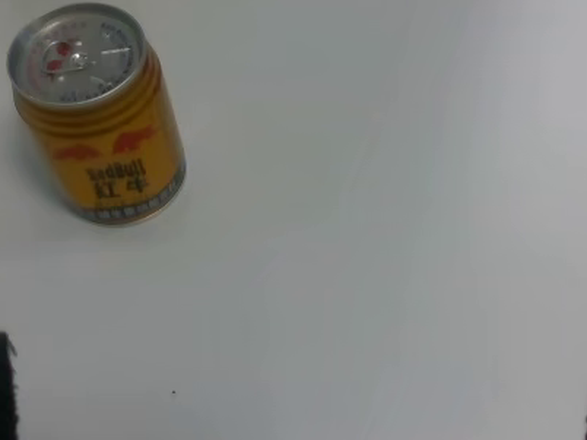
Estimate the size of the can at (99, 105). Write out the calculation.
Physical size ≈ 10.7 cm
Edges: (48, 14), (158, 210)
Size in the image = √((158 − 48)² + (210 − 14)²) = 225 px
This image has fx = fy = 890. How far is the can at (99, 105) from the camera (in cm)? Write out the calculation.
Distance = focal length × physical size ÷ size in the image = 890 × 10.7 ÷ 225 = 42.3 cm
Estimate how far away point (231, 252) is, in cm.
42.9
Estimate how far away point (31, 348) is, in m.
0.40
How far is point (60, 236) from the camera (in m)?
0.44
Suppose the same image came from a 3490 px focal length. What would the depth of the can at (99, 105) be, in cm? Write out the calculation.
Distance = focal length × physical size ÷ size in the image = 3490 × 10.7 ÷ 225 = 166.0 cm
